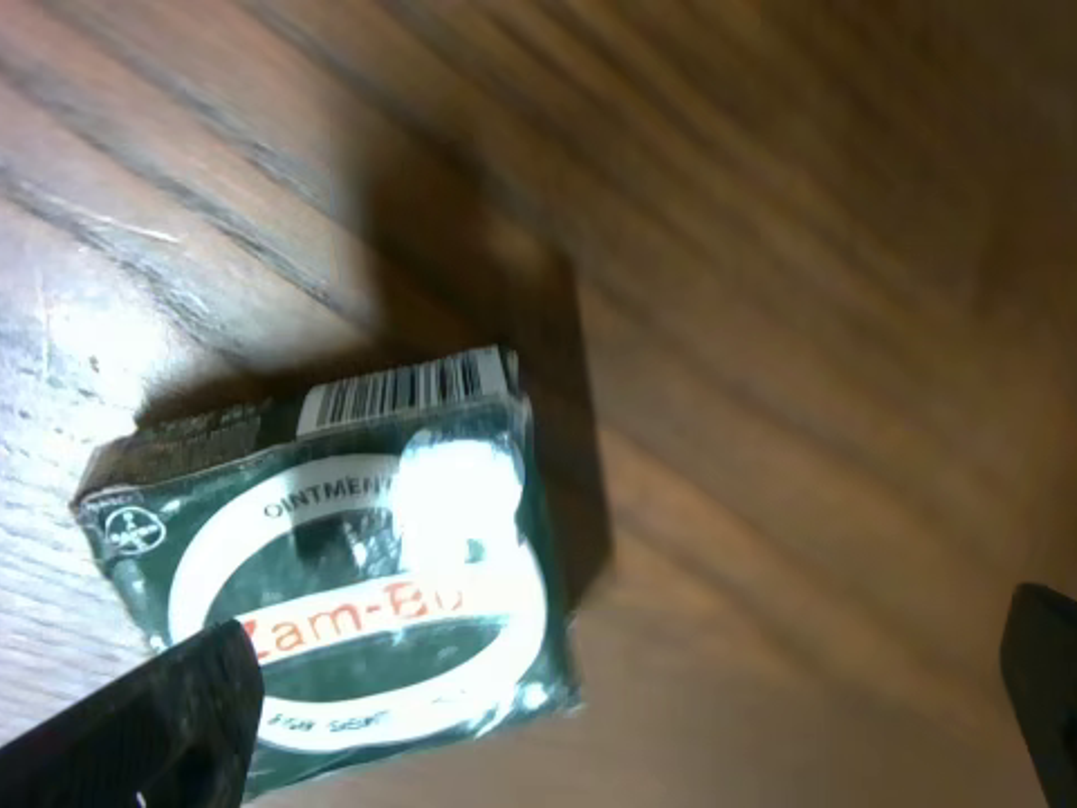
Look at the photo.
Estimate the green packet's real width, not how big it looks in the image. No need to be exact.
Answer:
About 61 millimetres
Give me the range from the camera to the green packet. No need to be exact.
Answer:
About 104 millimetres
